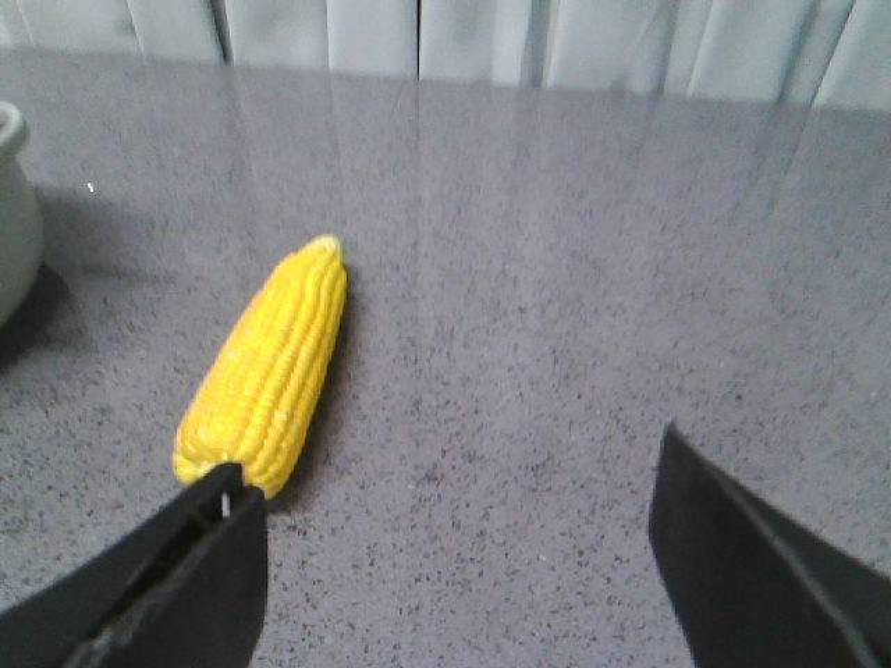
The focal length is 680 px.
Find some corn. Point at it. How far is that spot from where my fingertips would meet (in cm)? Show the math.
Where the fingertips would meet: pixel (459, 506), depth: about 11.7 cm
Corn: pixel (272, 369), depth: about 30.3 cm
Forward = object depth - fingertip depth = 30.3 - 11.7 = 18.6 cm
Right of the fingertips: about -7.8 cm
Down from the fingertips: about -0.9 cm
Total distance = sqrt(forward^2 + right^2 + down^2) = sqrt(18.6^2 + (-7.8)^2 + (-0.9)^2) = 20.2 cm
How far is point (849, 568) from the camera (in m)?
0.08
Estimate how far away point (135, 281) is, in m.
0.42
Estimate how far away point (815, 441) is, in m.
0.34
